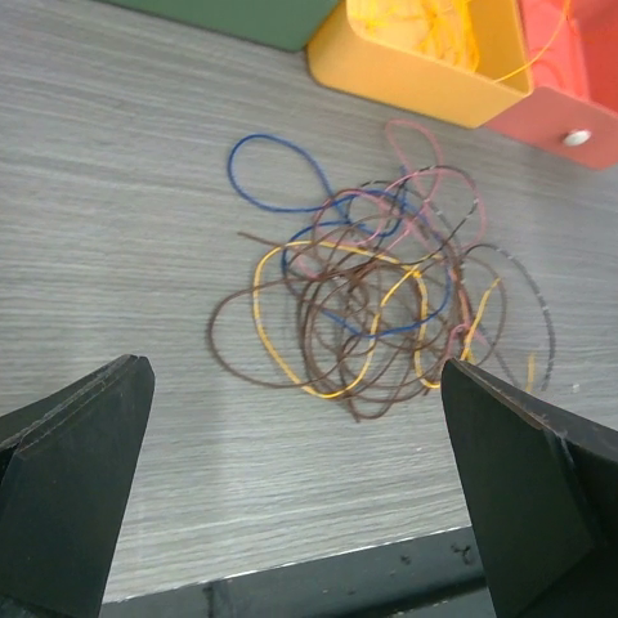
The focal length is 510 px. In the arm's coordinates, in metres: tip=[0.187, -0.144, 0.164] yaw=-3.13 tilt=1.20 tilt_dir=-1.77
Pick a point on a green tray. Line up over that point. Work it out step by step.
Green tray: pixel (285, 25)
Spot straight below the gripper: (166, 409)
Offset right in the picture ≈ 0.053 m
Offset up in the picture ≈ 0.256 m
Picture right, in the arm's axes = (cos(yaw), sin(yaw)) = (cos(-3.13), sin(-3.13)) = (-1.000, -0.012)
Picture up, in the arm's axes = (-sin(yaw), cos(yaw)) = (0.012, -1.000)
Move = offset right × picture right + offset up × picture up = 0.053 × (-1.000, -0.012) + 0.256 × (0.012, -1.000) = (-0.050, -0.257) m
Goal = tip + move = (0.187, -0.144) + (-0.050, -0.257) = (0.137, -0.401) m
Length of the move = √((-0.050)² + (-0.257)²) = 0.262 m
Lined up before the move (within 0.02 m)? 0.262 ≥ 0.02, so no
